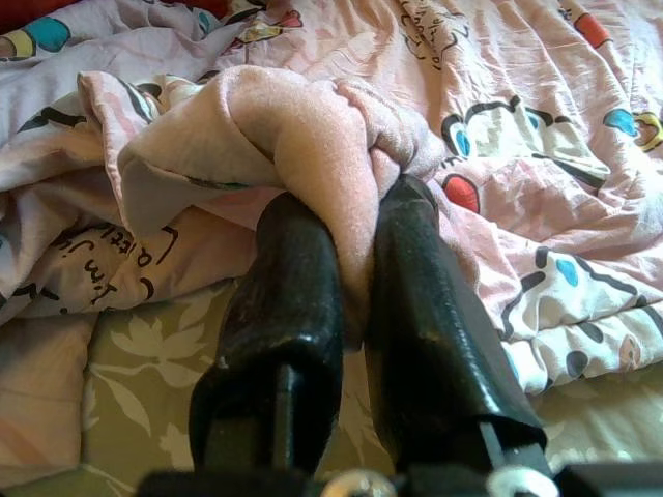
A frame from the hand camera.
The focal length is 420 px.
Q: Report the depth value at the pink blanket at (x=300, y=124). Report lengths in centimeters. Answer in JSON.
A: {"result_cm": 7.1}
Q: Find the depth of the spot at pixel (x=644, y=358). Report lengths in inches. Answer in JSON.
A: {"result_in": 12.6}
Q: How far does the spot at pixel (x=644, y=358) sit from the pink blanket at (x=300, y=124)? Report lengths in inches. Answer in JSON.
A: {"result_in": 14.6}
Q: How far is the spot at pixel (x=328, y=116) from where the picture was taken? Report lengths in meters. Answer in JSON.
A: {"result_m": 0.072}
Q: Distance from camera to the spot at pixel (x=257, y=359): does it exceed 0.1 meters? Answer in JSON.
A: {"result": false}
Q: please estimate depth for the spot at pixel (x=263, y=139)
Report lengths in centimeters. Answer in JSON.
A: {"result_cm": 7.6}
